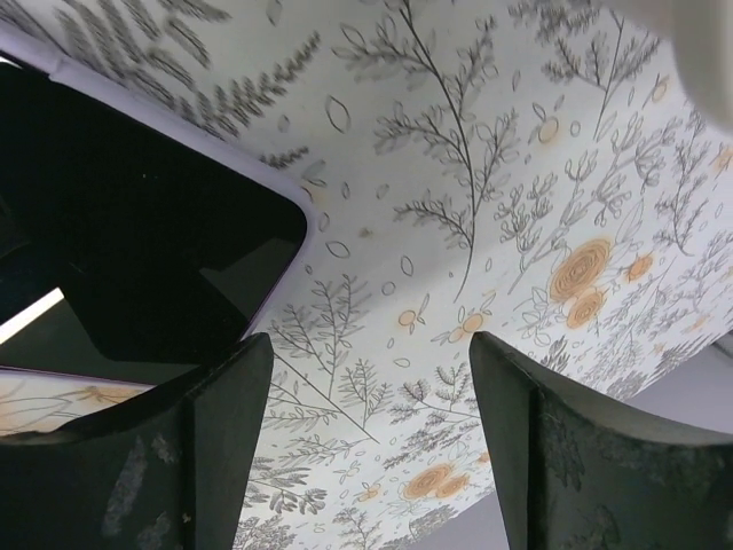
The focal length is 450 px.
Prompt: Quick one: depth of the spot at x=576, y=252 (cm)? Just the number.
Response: 21.8

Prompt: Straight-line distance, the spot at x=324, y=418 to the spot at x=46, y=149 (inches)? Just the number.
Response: 6.1

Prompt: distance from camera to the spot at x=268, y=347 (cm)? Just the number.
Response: 14.7

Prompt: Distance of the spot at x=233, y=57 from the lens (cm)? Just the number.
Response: 10.1

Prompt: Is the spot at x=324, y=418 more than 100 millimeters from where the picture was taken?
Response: Yes

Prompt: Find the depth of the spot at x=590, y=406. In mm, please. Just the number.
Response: 80

